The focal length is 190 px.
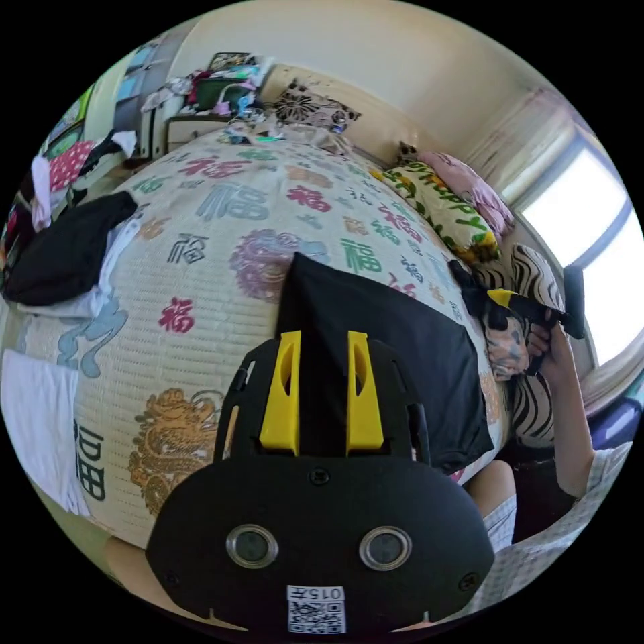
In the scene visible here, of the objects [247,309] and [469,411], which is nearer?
[247,309]

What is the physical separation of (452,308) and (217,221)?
73.5 cm

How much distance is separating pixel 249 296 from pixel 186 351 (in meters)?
0.127

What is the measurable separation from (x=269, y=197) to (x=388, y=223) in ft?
1.515

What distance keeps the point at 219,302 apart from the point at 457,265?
98.6cm

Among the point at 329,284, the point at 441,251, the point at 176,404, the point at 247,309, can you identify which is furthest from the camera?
the point at 441,251

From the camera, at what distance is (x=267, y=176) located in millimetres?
468

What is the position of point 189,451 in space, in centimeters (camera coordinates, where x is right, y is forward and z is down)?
(-16.3, 16.1, 14.5)

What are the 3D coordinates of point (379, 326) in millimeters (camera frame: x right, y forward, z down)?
(99, 339, -6)

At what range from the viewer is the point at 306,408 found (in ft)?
0.767

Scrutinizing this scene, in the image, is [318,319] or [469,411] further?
[469,411]

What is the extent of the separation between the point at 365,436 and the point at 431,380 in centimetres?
36.0

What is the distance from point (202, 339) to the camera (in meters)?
0.227

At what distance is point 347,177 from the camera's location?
77.5 cm

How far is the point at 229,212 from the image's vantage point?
33.8 centimetres

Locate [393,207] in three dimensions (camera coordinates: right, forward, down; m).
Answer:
(0.346, 0.809, -0.622)

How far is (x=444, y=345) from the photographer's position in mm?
416

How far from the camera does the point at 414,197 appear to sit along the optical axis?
1.054m

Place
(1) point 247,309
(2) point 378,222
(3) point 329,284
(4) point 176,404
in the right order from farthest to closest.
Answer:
(2) point 378,222, (3) point 329,284, (1) point 247,309, (4) point 176,404

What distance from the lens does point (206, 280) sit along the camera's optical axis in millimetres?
259

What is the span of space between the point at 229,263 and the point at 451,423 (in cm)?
54.9

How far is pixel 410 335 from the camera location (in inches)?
14.46
